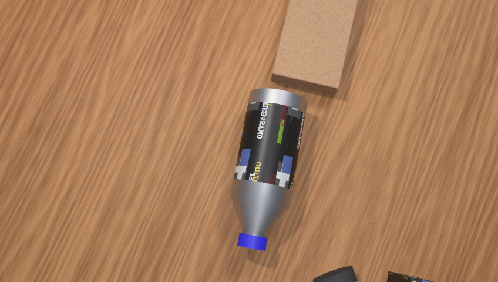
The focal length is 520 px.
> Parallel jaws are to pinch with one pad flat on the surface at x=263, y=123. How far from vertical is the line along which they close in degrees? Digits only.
20
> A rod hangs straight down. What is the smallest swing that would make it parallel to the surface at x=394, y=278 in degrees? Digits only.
0
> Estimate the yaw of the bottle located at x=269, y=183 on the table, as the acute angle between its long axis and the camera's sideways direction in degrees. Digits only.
79
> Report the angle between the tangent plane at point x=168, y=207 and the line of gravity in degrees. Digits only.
90
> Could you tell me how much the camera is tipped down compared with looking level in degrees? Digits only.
80
